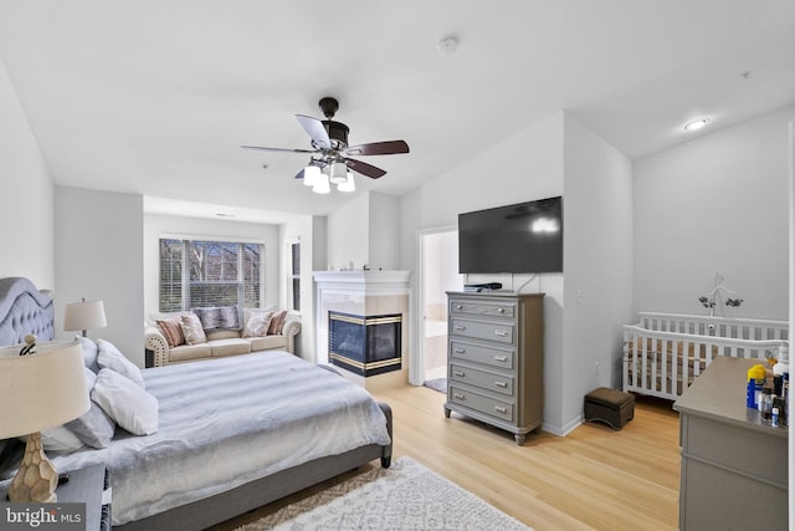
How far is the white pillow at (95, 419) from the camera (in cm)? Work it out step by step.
Endpoints: (96, 374), (74, 435)
Real size ≈ 31.4 cm
Size in the image = √((96 - 74)² + (435 - 374)²) = 65 px
Focal length ≈ 360 px
Distance = focal length × real size / size in the image = 360 × 31.4 / 65 = 173.9 cm
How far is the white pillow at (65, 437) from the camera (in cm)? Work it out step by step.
Endpoints: (42, 444), (84, 444)
Real size ≈ 19.8 cm
Size in the image = 84 - 42 = 42 px
Distance = focal length × real size / size in the image = 360 × 19.8 / 42 = 169.7 cm
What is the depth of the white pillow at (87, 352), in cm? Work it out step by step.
Endpoints: (84, 336), (96, 372)
Real size ≈ 26.4 cm
Size in the image = √((96 - 84)² + (372 - 336)²) = 38 px
Distance = focal length × real size / size in the image = 360 × 26.4 / 38 = 250.1 cm
